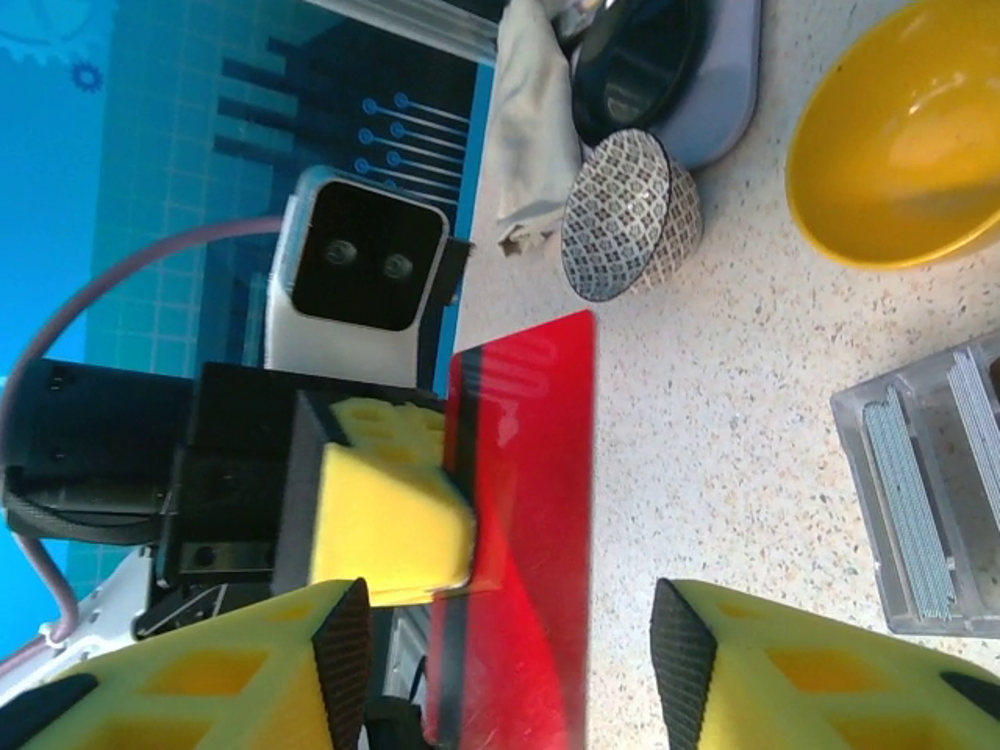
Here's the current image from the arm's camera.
Query: In the picture, would the small patterned bowl at pixel (633, 207) be moved right or left to get to the yellow bowl at pixel (894, 155)?
Result: Right
Query: to bring the yellow bowl at pixel (894, 155) to the small patterned bowl at pixel (633, 207), closer to camera or farther from camera?
Result: Farther
